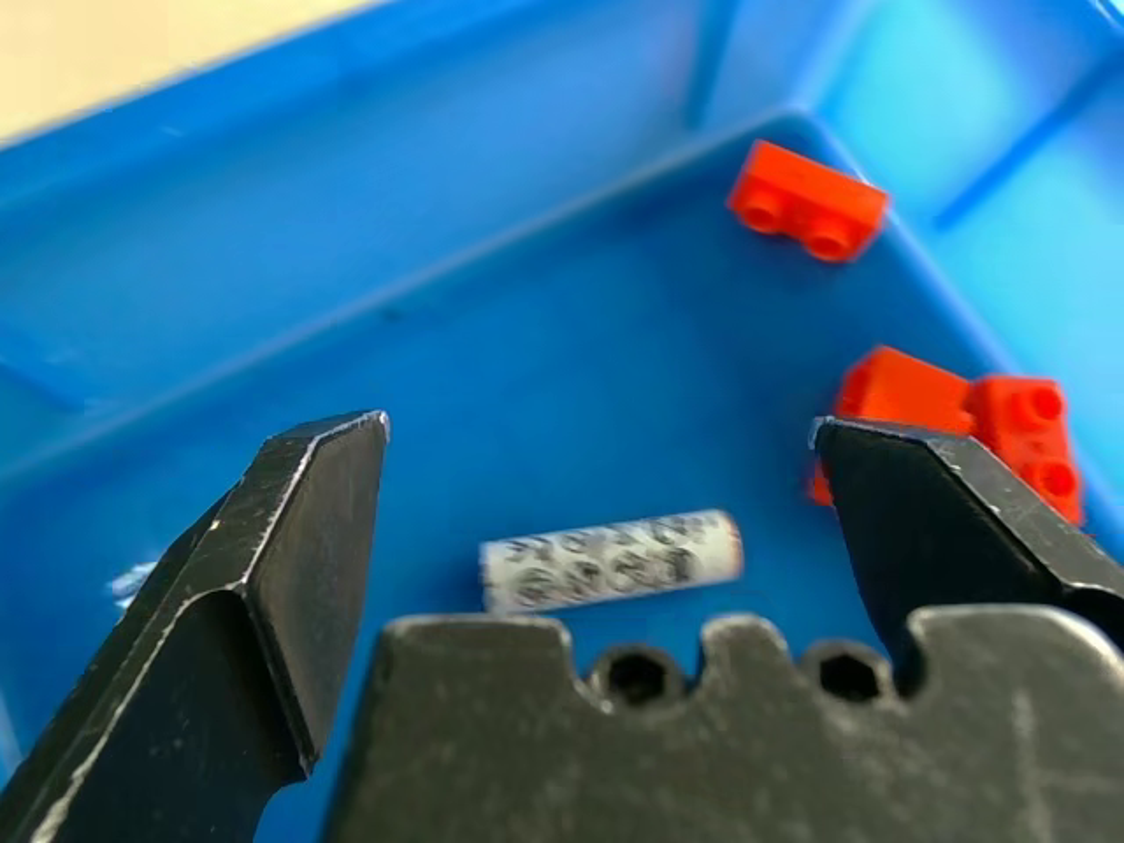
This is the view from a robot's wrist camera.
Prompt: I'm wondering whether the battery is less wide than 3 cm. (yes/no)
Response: yes

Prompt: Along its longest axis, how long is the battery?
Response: 4.9 cm

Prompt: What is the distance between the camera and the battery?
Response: 12.7 cm

